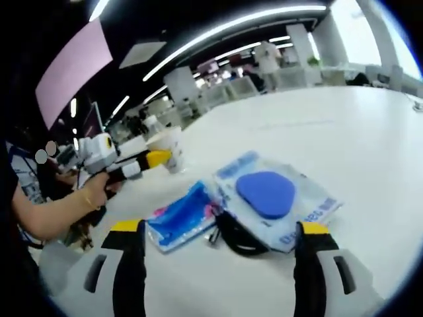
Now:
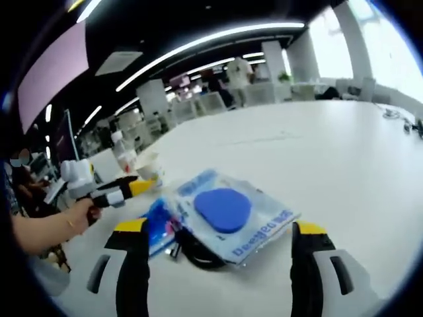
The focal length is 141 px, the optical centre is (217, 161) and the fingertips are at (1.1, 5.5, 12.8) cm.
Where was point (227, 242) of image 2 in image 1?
[273, 229]
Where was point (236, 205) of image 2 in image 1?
[281, 190]
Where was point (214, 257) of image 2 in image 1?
[259, 245]
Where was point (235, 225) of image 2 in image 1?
[281, 211]
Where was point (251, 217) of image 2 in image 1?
[296, 203]
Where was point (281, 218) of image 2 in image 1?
[327, 206]
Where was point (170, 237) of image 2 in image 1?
[210, 221]
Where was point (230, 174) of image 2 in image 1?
[271, 157]
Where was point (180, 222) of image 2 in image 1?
[222, 206]
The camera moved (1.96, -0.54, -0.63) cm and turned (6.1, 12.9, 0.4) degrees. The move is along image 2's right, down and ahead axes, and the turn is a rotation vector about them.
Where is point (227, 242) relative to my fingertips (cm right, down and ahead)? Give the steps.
Match in image 1: (273, 229)
Lens distortion: too large to triangulate
Estimated depth ≈ 13.6 cm
Right of the camera ≈ 1.0 cm
Down from the camera ≈ 9.0 cm
From the fingertips = (right, down, depth) − fingertips = (1.0, 9.0, 13.6) − (1.1, 5.5, 12.8) = (-0.1, 3.5, 0.8) cm
Is that point where the fingertips would close? no
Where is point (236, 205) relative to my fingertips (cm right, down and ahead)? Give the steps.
Match in image 1: (281, 190)
Lens distortion: too large to triangulate
Estimated depth ≈ 19.4 cm
Right of the camera ≈ 2.7 cm
Down from the camera ≈ 6.4 cm
From the fingertips = (right, down, depth) − fingertips = (2.7, 6.4, 19.4) − (1.1, 5.5, 12.8) = (1.6, 0.9, 6.6) cm
Is that point where the fingertips would close? no
